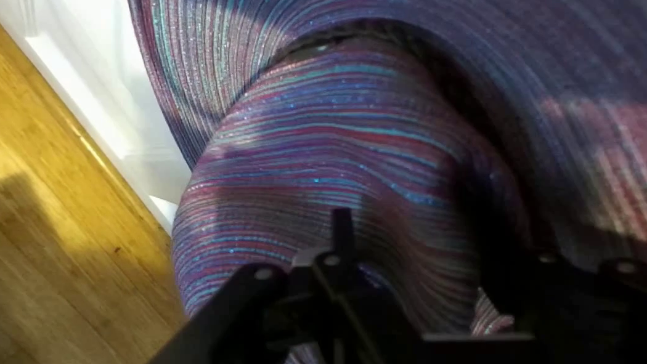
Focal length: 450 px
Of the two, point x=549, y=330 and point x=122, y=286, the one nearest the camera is point x=549, y=330.
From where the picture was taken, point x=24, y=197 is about one thousand one hundred thirty-nine millimetres away.
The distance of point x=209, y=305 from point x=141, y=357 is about one thousand four hundred two millimetres.
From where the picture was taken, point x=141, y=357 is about one thousand three hundred twenty-two millimetres away.
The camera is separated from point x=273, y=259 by one hundred forty millimetres.
